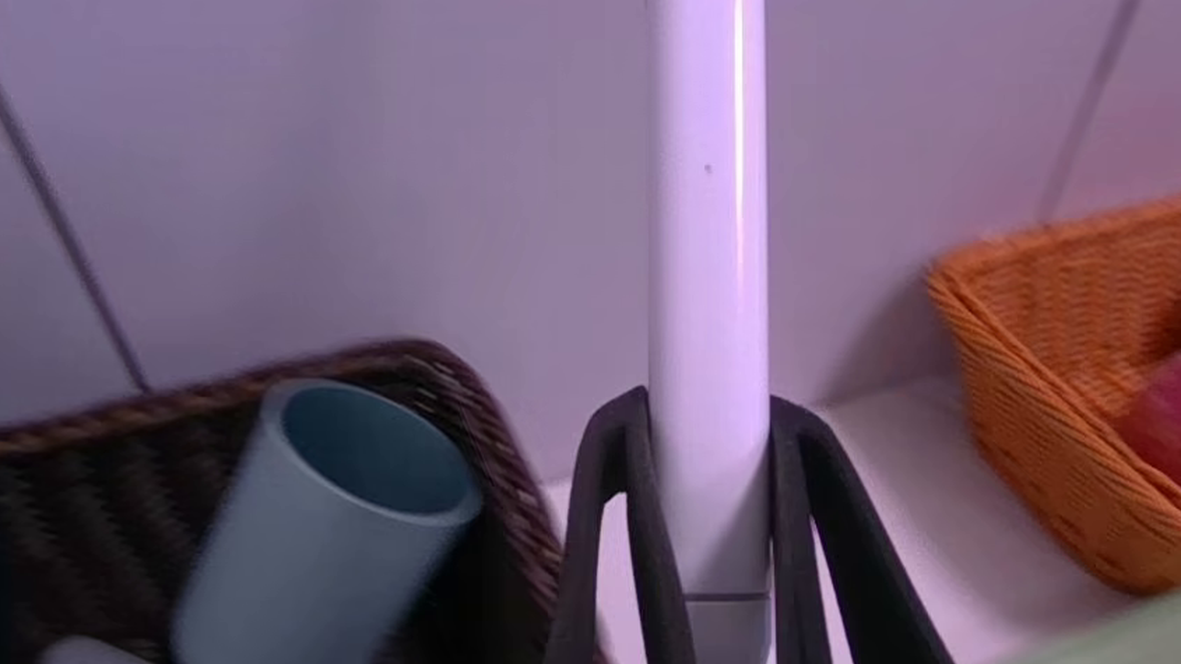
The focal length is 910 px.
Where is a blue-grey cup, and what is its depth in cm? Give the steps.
Position in the image: (323, 555)
Endpoints: (216, 520), (413, 603)
Span in pixels = sqrt((413 - 216)**2 + (603 - 520)**2) = 214 px
Real span ~ 6.6 cm
Depth = focal length * real span / span in pixels = 910 * 6.6 / 214 = 28.1 cm
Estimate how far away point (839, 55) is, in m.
0.329
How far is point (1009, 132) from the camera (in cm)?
38.8
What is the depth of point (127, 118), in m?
0.253
